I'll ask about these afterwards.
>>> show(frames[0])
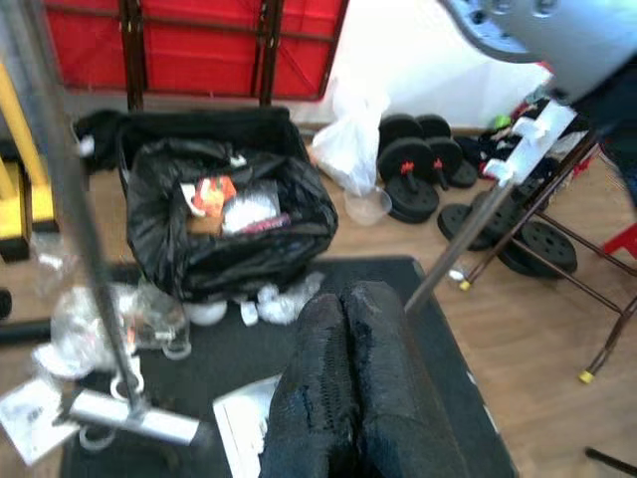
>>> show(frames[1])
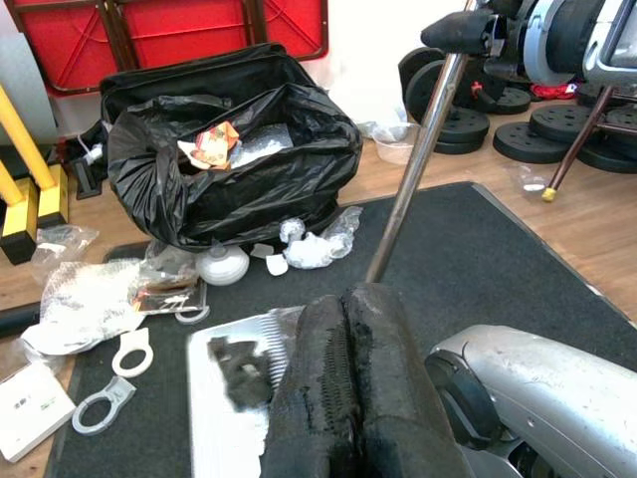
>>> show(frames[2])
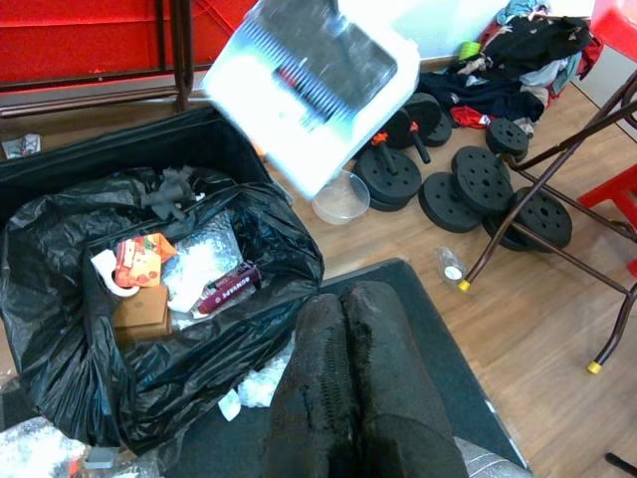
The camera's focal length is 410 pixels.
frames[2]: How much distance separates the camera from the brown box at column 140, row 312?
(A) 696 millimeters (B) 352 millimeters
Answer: A
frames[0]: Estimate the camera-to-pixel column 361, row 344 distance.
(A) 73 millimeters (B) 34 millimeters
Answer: A
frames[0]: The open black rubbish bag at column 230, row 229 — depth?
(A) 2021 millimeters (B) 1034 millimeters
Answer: B
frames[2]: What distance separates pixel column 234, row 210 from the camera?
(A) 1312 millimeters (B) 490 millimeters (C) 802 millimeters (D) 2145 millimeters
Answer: C
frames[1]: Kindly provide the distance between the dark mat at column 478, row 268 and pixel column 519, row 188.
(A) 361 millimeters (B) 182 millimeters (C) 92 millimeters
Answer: A
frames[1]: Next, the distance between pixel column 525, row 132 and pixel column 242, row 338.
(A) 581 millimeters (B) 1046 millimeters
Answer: B
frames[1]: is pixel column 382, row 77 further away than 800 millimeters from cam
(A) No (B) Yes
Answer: B
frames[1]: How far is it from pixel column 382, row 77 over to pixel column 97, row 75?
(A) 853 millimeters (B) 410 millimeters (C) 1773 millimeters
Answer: A
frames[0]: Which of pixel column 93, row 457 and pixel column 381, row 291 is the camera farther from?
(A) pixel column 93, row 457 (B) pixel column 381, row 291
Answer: A
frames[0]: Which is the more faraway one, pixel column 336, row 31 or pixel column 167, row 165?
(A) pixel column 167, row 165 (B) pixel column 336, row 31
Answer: B
